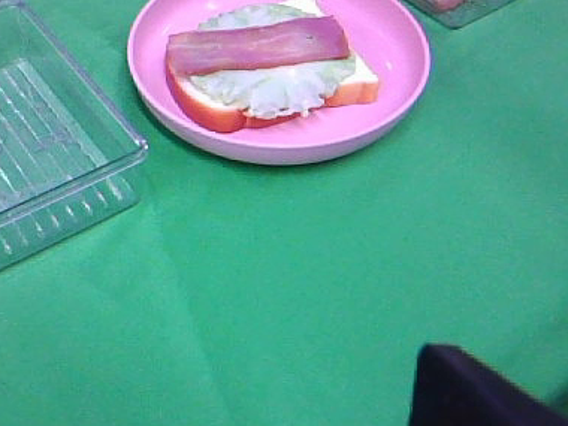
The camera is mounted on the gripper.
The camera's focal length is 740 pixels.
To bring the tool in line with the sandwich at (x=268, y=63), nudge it right.
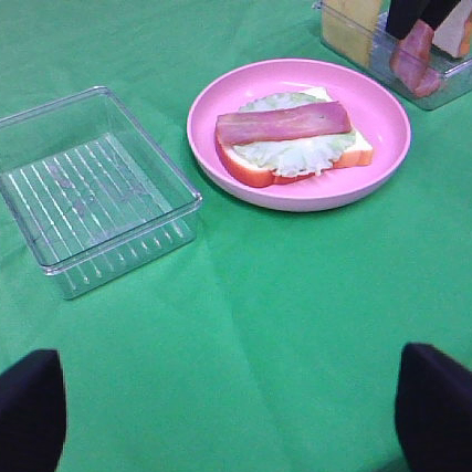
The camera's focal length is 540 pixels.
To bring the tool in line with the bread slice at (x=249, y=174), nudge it right.
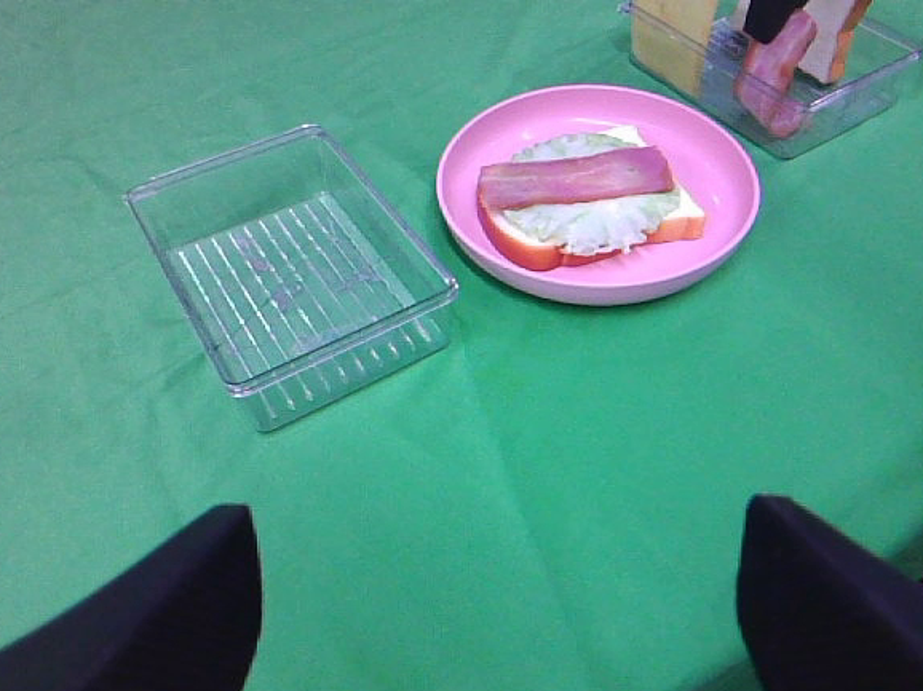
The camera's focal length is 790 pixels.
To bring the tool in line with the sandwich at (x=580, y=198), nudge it right.
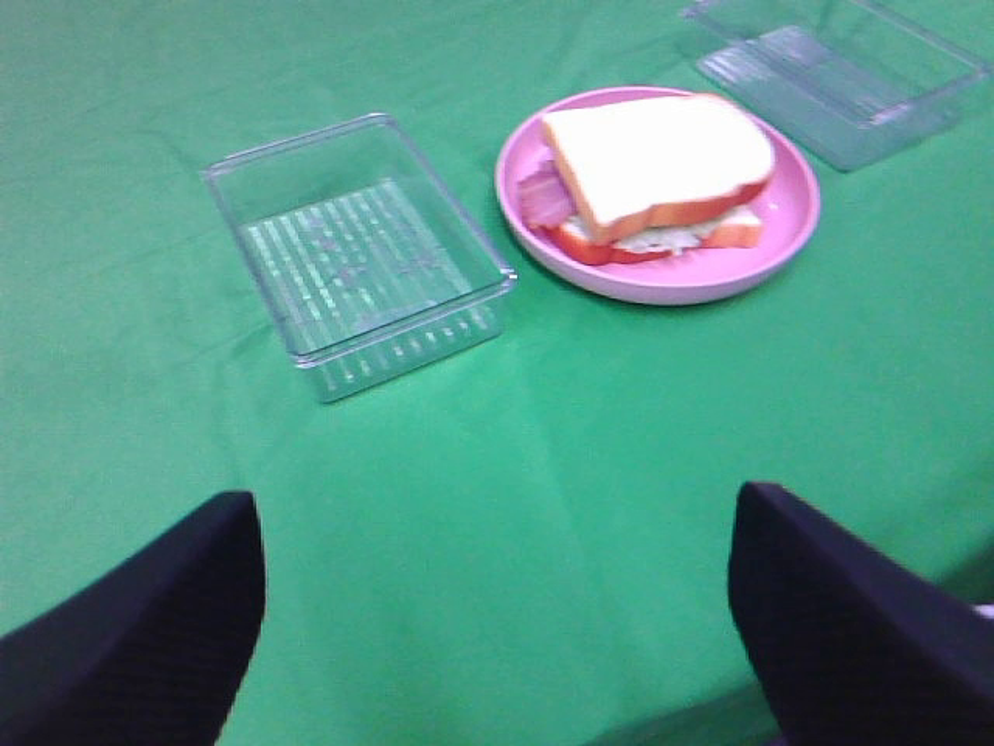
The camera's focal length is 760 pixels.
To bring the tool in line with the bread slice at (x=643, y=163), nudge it right.
